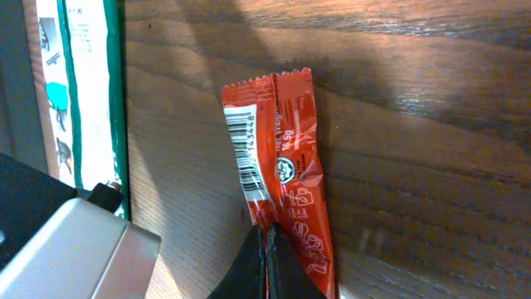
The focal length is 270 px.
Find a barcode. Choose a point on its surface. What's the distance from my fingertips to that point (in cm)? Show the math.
Where the fingertips would meet: pixel (262, 247), depth ≈ 9.5 cm
Barcode: pixel (241, 115), depth ≈ 8.9 cm
Forward = object depth − fingertip depth = 8.9 − 9.5 = -0.6 cm
Right of the fingertips ≈ -0.7 cm
Down from the fingertips ≈ -4.6 cm
Distance = √(forward² + right² + down²) = √((-0.6)² + (-0.7)² + (-4.6)²) = 4.7 cm
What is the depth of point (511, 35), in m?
0.052
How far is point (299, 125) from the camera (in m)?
0.081
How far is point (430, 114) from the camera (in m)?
0.063
